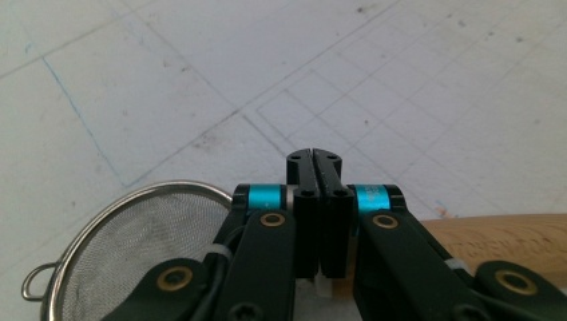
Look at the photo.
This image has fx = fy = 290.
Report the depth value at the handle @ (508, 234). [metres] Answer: 0.085
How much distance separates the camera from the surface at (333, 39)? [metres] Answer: 0.170
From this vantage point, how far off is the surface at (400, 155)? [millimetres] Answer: 127
